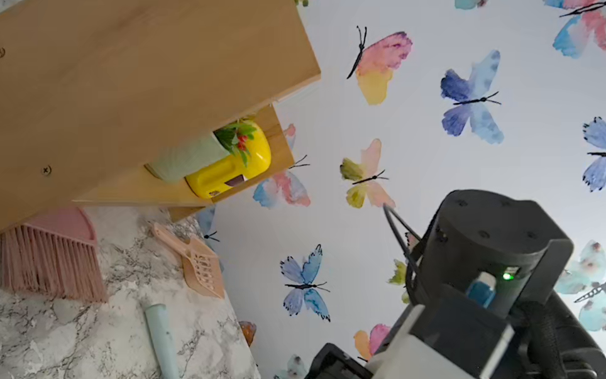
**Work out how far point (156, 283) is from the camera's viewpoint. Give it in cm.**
55.2

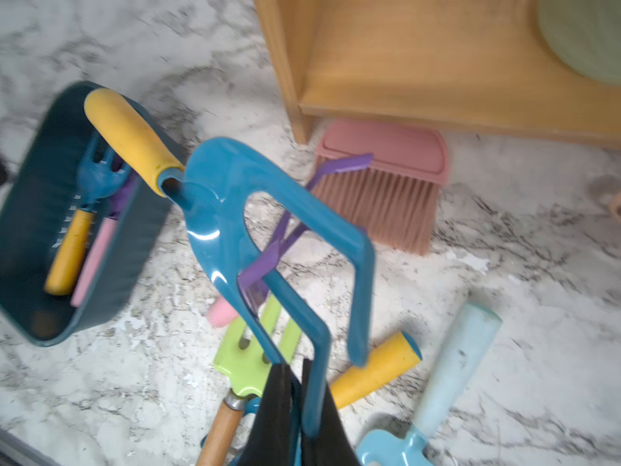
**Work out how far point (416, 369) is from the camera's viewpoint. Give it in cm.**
23.3

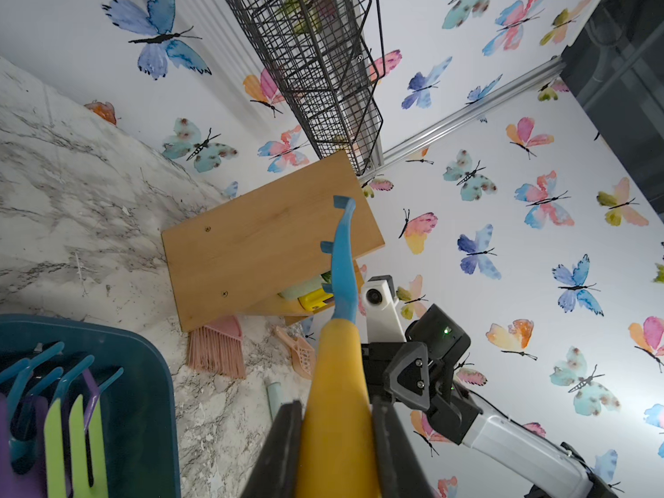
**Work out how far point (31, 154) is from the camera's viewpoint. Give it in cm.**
31.4

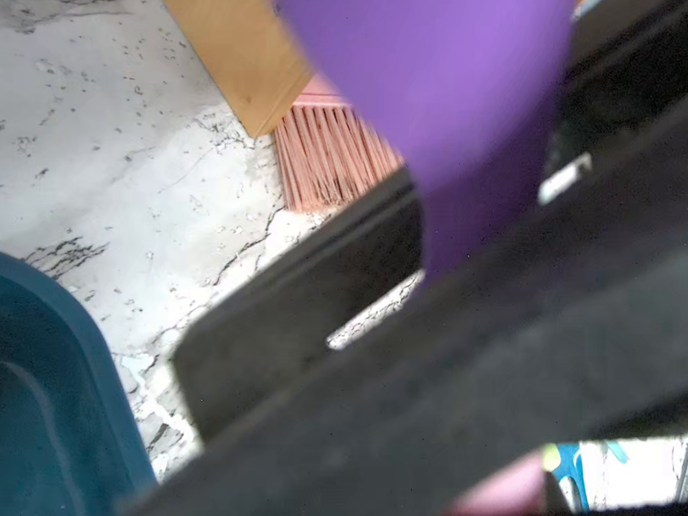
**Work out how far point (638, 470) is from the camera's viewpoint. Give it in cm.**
33.7

